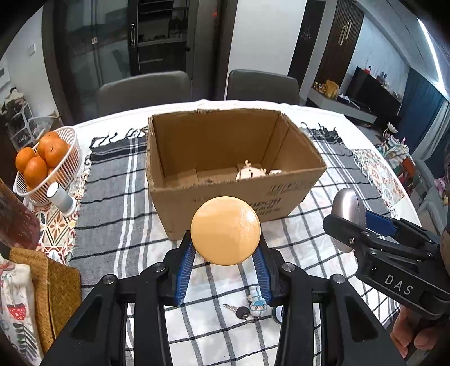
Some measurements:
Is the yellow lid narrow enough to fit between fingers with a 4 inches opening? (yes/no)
Yes

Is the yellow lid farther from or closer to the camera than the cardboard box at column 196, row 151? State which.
Closer

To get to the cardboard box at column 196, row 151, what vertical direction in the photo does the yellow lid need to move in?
Up

